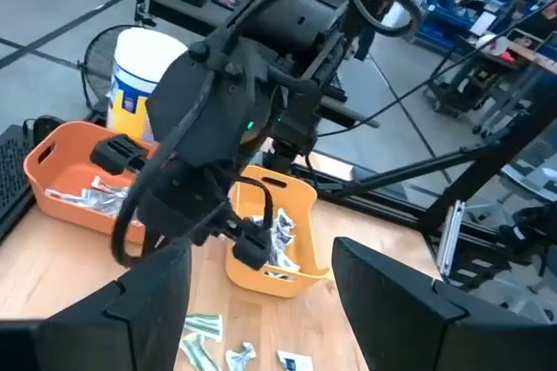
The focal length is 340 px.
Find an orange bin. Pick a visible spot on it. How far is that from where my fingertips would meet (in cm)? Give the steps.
Where the fingertips would meet: pixel (261, 248), depth ≈ 11.0 cm
Orange bin: pixel (59, 169), depth ≈ 50.1 cm
Ahead = object depth - fingertip depth = 50.1 - 11.0 = 39.1 cm
Right of the fingertips ≈ -26.5 cm
Down from the fingertips ≈ -5.0 cm
Straight-line distance = √(ahead² + right² + down²) = √(39.1² + (-26.5)² + (-5.0)²) = 47.5 cm
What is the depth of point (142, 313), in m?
0.06
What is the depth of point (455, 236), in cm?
66.5
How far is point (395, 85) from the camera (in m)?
3.66
